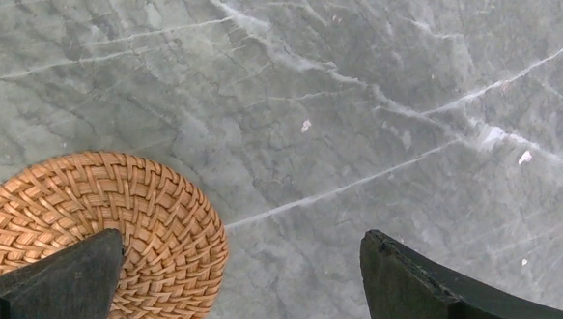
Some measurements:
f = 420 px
the depth at the spot at [144, 203]?
A) 0.218 m B) 0.490 m C) 0.146 m D) 0.327 m

C

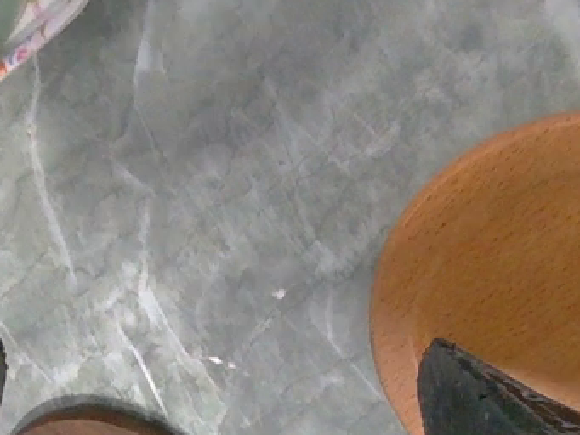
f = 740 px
the depth at the spot at [126, 43]?
A) 0.038 m B) 0.362 m C) 0.170 m D) 0.080 m

C

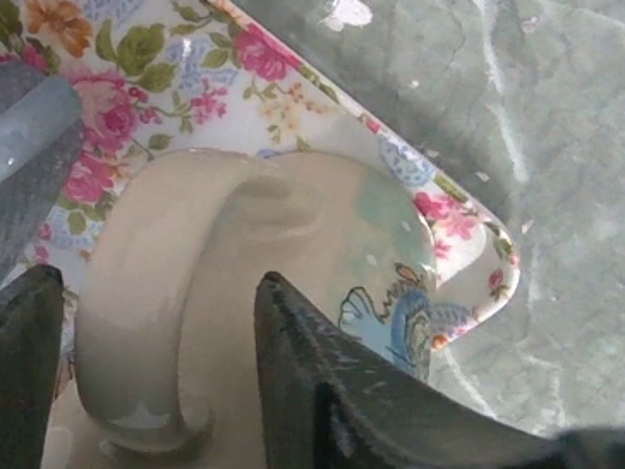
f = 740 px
the depth at the spot at [366, 308]?
A) 0.179 m B) 0.312 m

A

